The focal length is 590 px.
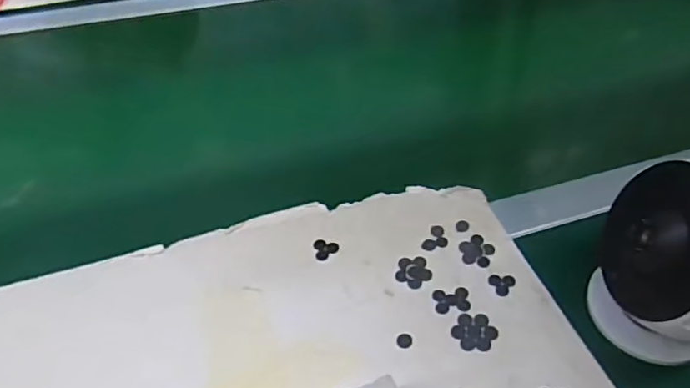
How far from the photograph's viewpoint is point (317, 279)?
0.427 metres

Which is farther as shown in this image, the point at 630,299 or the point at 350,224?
the point at 350,224

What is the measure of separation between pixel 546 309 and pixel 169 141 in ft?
3.465

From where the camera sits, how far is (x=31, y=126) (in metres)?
1.223

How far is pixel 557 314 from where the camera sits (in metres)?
0.402

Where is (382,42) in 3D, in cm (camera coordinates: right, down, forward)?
(8.9, -35.1, 136.4)

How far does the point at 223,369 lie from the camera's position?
37.5 centimetres

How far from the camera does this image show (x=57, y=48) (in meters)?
1.175

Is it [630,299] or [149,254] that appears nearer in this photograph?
[630,299]

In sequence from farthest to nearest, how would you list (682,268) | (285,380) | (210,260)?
(210,260) > (285,380) > (682,268)

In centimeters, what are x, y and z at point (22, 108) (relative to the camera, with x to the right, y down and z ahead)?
(-62.1, -16.5, 120.1)

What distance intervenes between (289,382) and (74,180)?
3.516 feet

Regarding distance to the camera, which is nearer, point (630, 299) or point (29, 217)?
point (630, 299)

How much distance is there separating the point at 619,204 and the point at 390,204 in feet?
0.566

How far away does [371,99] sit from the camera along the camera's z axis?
1393 millimetres

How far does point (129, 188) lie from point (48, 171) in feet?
0.507

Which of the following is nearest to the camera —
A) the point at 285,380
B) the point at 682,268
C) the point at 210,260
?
the point at 682,268

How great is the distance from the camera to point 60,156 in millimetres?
1261

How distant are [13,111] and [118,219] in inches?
11.53

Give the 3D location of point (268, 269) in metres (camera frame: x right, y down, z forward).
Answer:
(-0.055, 0.054, 0.434)

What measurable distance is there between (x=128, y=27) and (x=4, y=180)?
392 mm

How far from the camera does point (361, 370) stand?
37.2cm

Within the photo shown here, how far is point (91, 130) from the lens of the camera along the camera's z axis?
1.260 metres
